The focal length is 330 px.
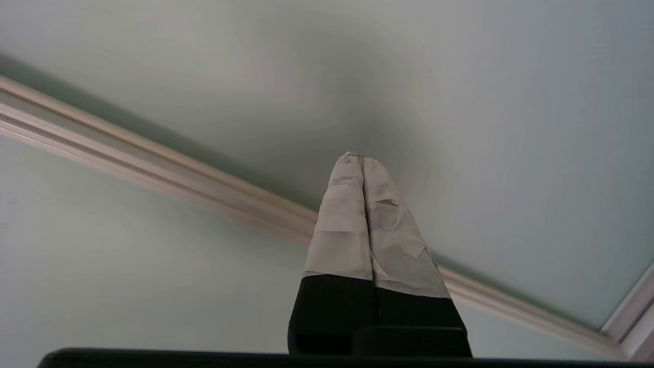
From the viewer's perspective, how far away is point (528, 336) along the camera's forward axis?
366 millimetres

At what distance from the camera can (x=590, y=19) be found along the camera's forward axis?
9.75 inches

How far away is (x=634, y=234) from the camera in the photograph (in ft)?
1.197

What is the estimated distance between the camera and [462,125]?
0.278 m

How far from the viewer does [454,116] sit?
27.4cm

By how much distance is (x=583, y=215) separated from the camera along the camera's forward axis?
33.1 centimetres
